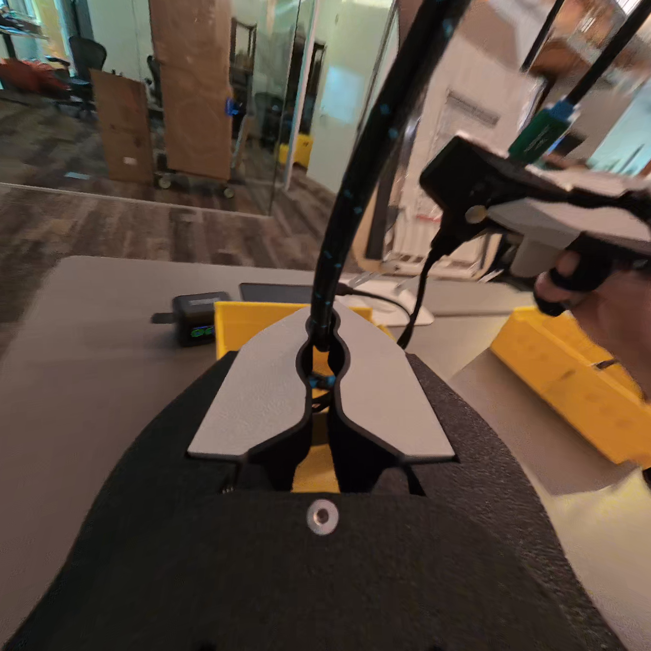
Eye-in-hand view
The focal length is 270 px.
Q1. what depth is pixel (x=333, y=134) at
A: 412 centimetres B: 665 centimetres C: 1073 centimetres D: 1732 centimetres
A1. A

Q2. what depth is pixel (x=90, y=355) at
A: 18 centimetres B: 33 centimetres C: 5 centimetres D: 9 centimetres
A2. B

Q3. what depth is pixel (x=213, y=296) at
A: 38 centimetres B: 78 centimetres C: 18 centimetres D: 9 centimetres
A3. A

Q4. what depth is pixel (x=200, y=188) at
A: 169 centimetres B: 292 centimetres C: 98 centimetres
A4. B

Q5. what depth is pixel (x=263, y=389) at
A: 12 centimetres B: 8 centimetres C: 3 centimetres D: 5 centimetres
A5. B

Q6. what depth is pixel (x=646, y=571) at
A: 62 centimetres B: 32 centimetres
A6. B

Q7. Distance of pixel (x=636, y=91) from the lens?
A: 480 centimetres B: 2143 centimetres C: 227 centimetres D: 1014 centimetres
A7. A

